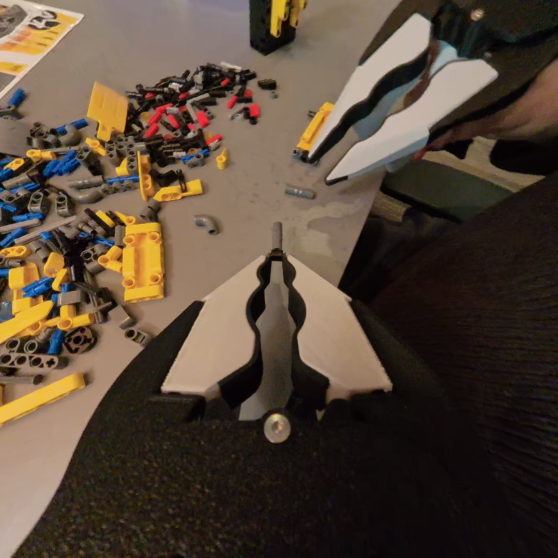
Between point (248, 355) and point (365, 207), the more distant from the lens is point (365, 207).
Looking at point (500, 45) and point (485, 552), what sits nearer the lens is point (485, 552).
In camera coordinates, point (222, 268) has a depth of 17.0 cm.
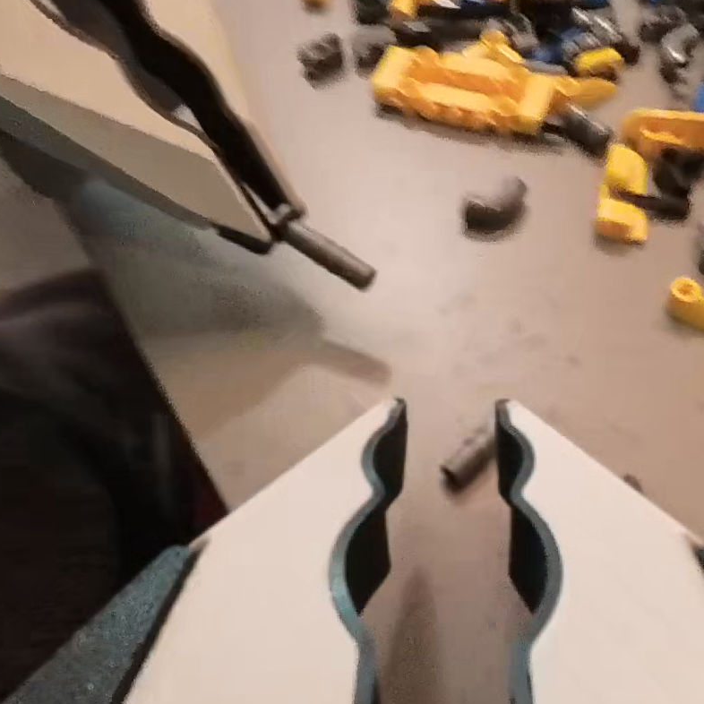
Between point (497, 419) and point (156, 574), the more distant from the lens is point (497, 419).
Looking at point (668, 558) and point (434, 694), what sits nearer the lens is point (668, 558).
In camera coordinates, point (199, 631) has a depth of 8.2 cm.
